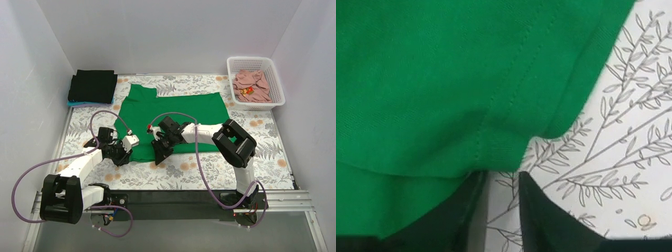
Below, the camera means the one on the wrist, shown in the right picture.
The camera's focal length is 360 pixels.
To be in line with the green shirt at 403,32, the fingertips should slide 3.5 cm to the left.
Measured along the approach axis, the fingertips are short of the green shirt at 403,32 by 2.7 cm.
